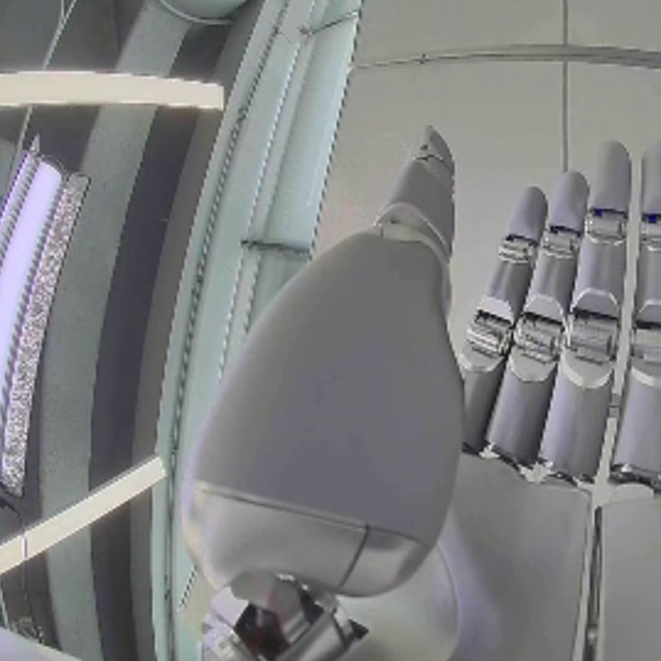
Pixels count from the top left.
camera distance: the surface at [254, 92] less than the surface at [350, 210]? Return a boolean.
False

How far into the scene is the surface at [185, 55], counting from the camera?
1.66 meters

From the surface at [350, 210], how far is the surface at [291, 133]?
0.98 meters

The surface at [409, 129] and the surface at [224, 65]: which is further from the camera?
The surface at [224, 65]

